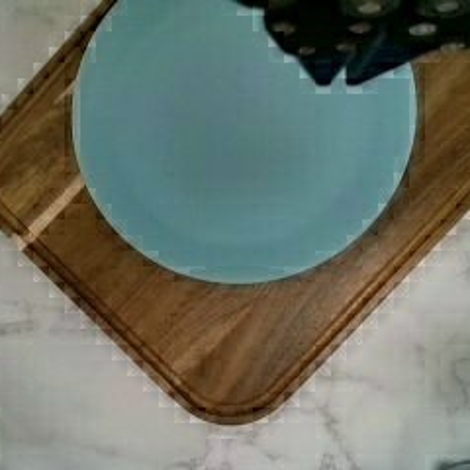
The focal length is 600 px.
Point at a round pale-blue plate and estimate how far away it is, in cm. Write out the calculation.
Position in the image: (243, 161)
Edges: (76, 88), (384, 204)
Span in pixels = sqrt((384 - 76)**2 + (204 - 88)**2) = 329 px
Physical span ~ 24.6 cm
Depth = focal length * physical span / span in pixels = 600 * 24.6 / 329 = 44.9 cm
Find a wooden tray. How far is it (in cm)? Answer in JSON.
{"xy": [230, 343], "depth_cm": 45.9}
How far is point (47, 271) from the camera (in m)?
0.48
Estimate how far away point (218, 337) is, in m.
0.46
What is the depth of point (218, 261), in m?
0.45
